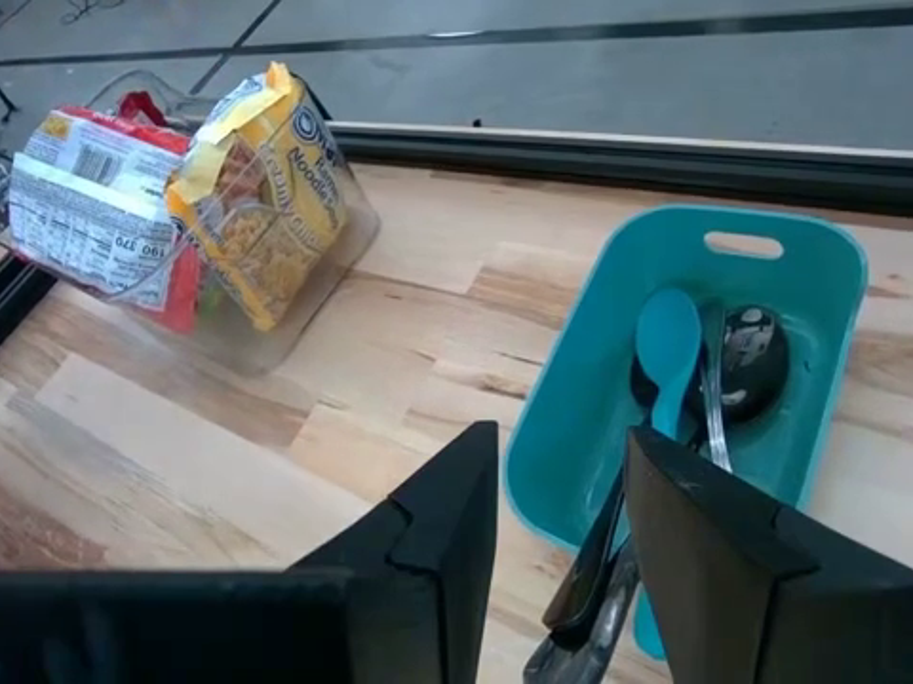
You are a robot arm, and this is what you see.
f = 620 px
Input: Reading this photo left to right like a line of text, which comes first, the yellow noodle packet at pixel (x=269, y=181) or the food packets at pixel (x=97, y=200)? Return JSON.
Output: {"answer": "the food packets"}
Input: If this photo were mirrored horizontally, which would appear on the left, the food packets at pixel (x=97, y=200) or the yellow noodle packet at pixel (x=269, y=181)? Return JSON.
Output: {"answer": "the yellow noodle packet"}
